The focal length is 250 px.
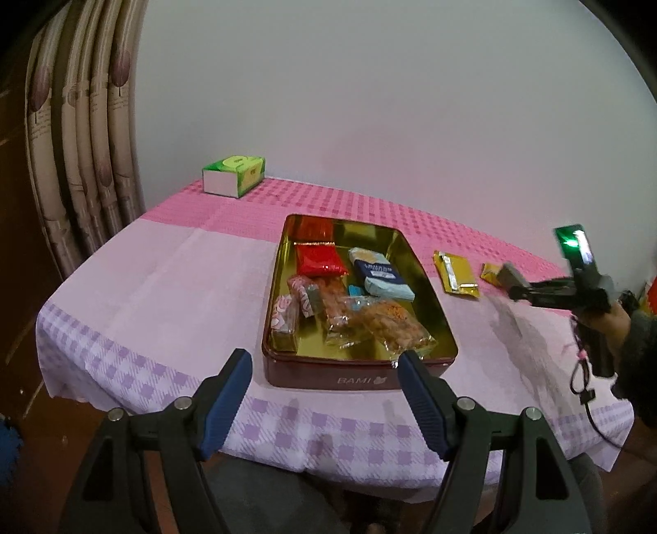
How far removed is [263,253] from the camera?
14.01 inches

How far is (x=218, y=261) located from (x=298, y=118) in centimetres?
41.7

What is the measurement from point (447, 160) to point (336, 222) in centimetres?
38.1

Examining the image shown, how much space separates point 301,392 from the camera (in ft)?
0.688

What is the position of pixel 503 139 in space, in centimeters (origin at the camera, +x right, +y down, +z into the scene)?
(44.7, -35.8, 43.4)

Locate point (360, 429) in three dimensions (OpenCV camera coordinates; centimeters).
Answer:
(3.1, 12.5, 18.8)

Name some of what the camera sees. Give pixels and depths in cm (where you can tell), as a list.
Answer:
- blue pack [379, 272]: 29.3 cm
- curtain [81, 136]
- red pack [320, 261]: 31.1 cm
- green box [233, 173]: 45.8 cm
- tin [287, 369]: 19.0 cm

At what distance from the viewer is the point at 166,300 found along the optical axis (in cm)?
25.9

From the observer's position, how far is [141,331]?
0.720ft

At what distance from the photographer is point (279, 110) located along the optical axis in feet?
1.653

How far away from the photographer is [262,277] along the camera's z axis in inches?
12.48

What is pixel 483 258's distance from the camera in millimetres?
472

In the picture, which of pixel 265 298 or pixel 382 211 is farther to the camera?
pixel 382 211

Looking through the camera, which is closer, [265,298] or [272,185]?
[265,298]

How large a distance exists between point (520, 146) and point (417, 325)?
0.608m

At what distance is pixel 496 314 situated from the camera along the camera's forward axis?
13.16 inches

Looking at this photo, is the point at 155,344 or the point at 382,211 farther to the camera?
the point at 382,211

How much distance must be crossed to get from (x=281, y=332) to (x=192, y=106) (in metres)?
0.693
